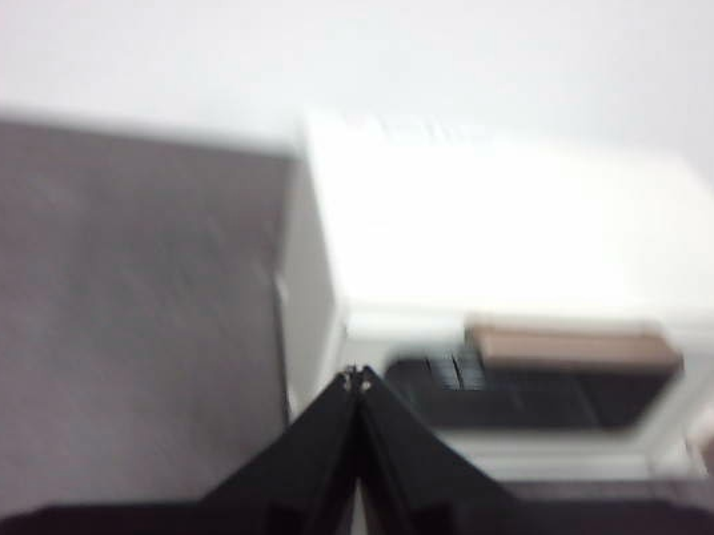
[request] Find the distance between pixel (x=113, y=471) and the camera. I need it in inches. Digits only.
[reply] 17.0
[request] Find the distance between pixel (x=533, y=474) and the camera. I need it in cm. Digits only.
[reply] 50.4
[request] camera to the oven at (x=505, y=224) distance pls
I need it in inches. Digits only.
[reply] 16.5
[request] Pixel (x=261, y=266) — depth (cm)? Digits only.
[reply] 63.5
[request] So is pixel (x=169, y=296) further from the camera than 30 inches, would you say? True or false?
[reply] False.
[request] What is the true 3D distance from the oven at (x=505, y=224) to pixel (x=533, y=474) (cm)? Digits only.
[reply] 22.3
